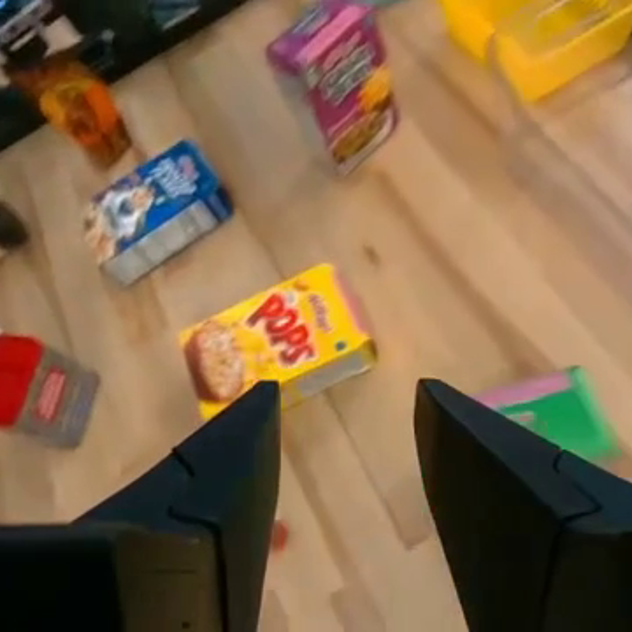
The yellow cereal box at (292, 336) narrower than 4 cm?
no
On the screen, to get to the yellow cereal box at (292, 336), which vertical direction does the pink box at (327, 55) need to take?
down
